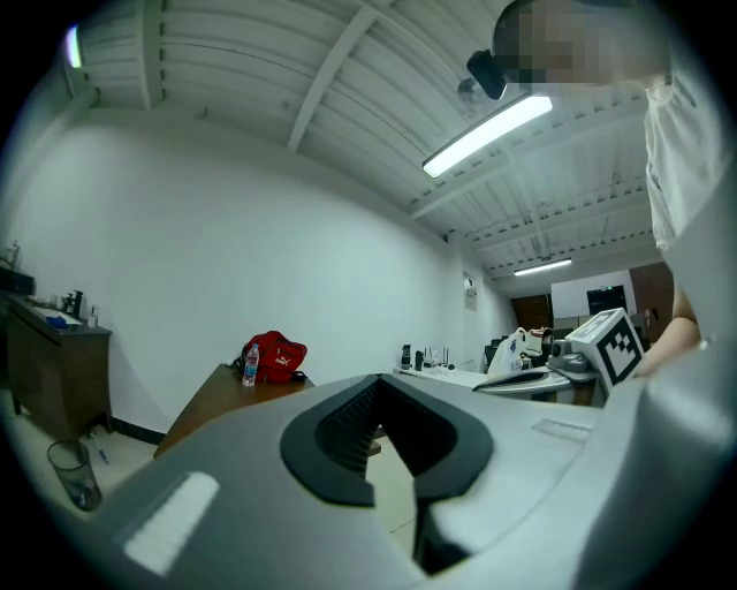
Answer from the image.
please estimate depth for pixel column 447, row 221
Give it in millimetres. 2540 millimetres.
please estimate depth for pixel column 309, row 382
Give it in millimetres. 1013 millimetres.
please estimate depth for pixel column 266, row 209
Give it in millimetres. 1196 millimetres.
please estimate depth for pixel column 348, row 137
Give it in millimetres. 1365 millimetres.
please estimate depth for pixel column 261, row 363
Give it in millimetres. 856 millimetres.
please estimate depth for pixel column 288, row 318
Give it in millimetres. 1220 millimetres.
